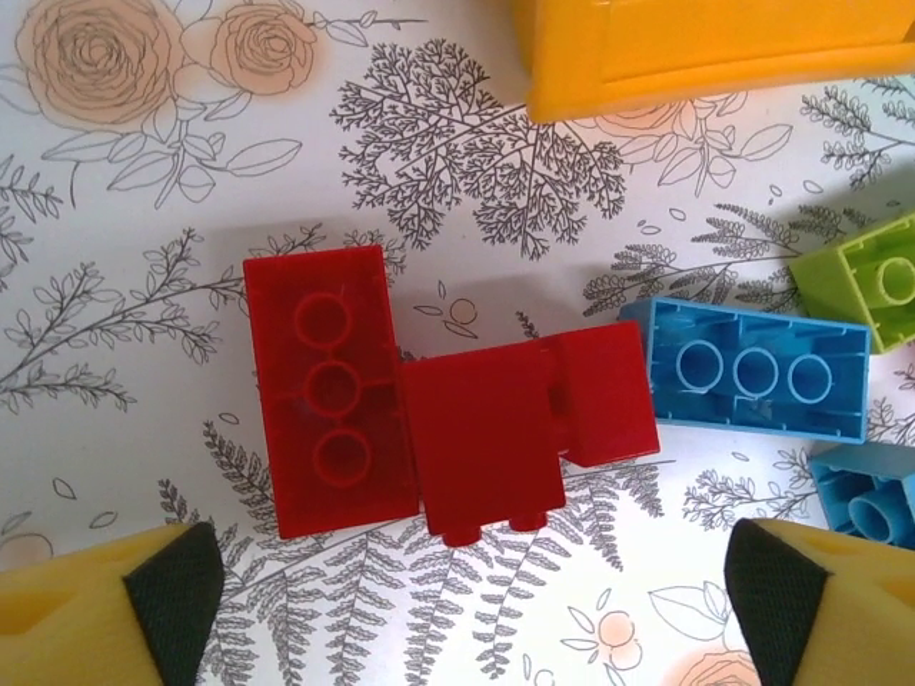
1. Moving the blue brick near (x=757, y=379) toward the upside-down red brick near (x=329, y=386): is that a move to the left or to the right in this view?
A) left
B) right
A
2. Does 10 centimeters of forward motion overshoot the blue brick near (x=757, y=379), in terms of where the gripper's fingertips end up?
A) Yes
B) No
A
